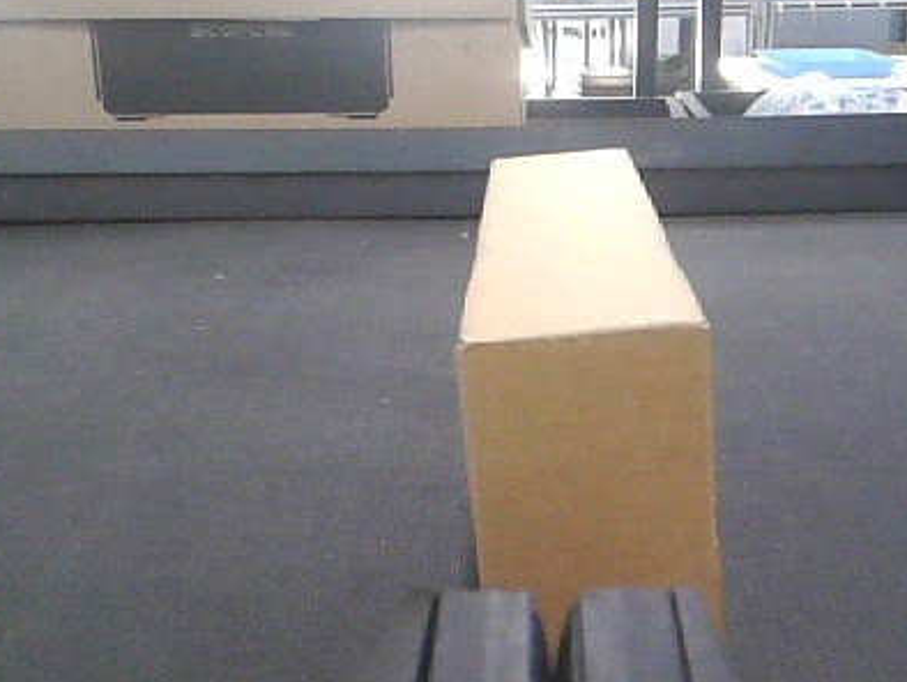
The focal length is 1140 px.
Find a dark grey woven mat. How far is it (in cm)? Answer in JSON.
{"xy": [102, 531], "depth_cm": 48.3}
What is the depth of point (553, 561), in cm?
25.4
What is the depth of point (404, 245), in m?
0.91
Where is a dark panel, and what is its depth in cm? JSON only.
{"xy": [242, 70], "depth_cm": 98.5}
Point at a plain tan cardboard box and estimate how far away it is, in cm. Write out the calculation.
Pixel: (583, 379)
Edges: (460, 409), (713, 390)
Size in pixels = √((713 − 460)² + (409 − 390)²) = 254 px
Actual size ≈ 5.4 cm
Distance from the camera = focal length × actual size ÷ size in pixels = 1140 × 5.4 ÷ 254 = 24.2 cm
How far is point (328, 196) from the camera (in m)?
0.98
